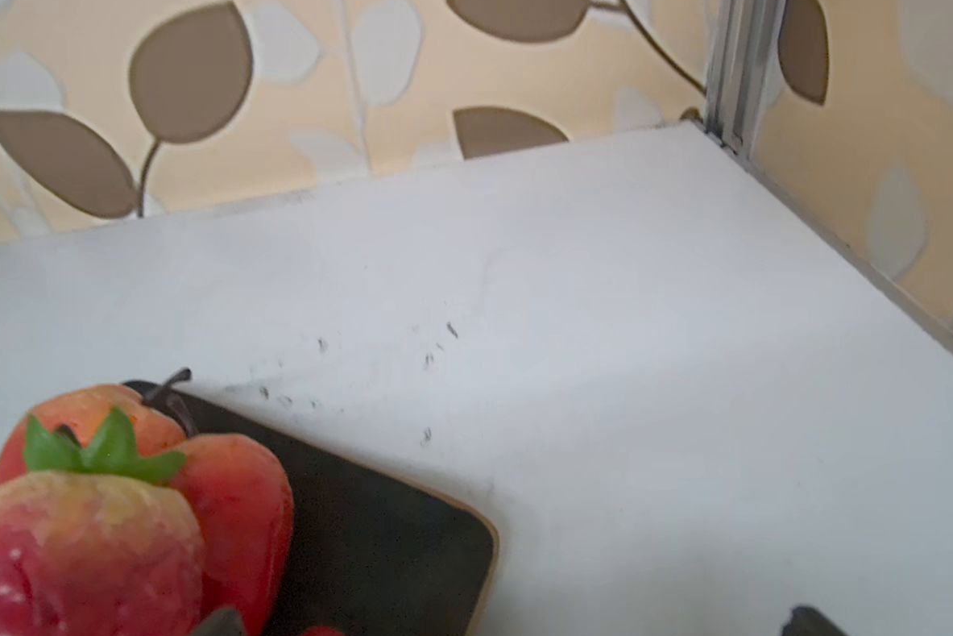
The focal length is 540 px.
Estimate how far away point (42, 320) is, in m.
0.33
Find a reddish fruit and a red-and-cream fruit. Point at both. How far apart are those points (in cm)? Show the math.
Reddish fruit: pixel (231, 478), depth ~ 17.2 cm
Red-and-cream fruit: pixel (54, 596), depth ~ 10.8 cm
Offset in the image plane ~ 0.6 cm
Depth offset = 17.2 - 10.8 = 6.4 cm
Total distance = sqrt(offset in the image plane**2 + depth offset**2) = sqrt(0.6**2 + 6.4**2) = 6.4 cm
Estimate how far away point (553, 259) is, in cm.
33.1
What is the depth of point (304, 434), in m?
0.25
